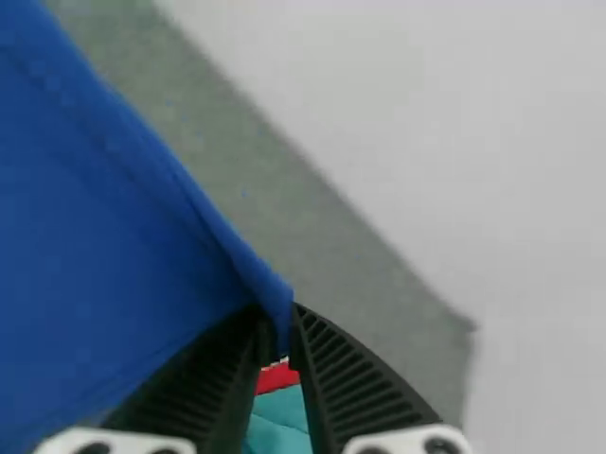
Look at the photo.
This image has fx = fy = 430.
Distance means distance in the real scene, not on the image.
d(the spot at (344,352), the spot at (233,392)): 2.8 cm.
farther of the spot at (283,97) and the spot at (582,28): The spot at (283,97).
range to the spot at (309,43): 49.4 cm.
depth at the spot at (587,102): 43.0 cm.
